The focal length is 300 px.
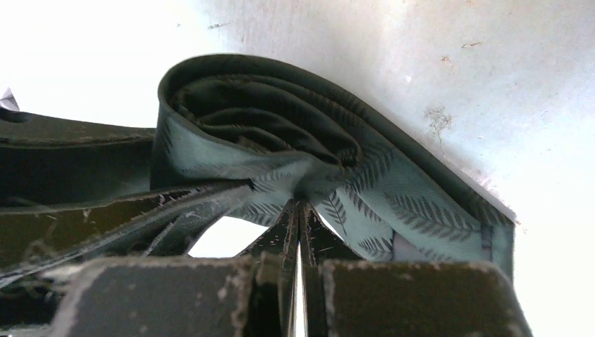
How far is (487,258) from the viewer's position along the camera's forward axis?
0.13 m

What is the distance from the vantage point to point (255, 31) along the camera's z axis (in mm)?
149

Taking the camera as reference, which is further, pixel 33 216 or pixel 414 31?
pixel 414 31

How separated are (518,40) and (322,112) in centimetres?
7.5

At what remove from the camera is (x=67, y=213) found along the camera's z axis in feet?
0.29

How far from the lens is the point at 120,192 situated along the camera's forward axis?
0.13m

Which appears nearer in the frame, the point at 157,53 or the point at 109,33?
the point at 157,53

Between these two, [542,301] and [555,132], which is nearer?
[555,132]

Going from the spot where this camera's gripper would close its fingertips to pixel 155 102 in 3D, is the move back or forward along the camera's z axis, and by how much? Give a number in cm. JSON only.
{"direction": "forward", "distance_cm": 8.0}

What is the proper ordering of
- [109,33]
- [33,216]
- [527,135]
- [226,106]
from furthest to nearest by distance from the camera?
[109,33], [226,106], [527,135], [33,216]

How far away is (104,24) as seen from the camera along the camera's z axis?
218 millimetres

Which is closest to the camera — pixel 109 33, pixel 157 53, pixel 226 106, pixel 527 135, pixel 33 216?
pixel 33 216

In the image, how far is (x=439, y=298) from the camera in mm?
31

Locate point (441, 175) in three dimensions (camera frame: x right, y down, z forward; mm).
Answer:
(60, 3, 128)

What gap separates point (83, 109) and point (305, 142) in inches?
11.41

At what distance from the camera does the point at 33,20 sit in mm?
276

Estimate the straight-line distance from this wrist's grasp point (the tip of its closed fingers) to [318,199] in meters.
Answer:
0.01

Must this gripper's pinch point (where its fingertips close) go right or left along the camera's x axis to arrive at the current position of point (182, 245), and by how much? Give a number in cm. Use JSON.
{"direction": "left", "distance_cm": 5.2}

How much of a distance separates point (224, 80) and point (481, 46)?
0.316ft

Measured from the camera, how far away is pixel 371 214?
0.497 ft

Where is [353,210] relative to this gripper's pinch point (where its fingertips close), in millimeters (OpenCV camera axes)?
(29, 4, 7)

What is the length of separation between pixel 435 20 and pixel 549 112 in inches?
1.94

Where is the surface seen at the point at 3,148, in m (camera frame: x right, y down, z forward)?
(-0.096, -0.007, 0.097)

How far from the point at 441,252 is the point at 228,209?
3.95 inches

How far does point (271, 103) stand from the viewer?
0.14 m

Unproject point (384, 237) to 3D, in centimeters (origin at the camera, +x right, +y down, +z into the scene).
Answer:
(4.3, 3.5, 15.6)

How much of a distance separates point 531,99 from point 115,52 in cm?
26.1
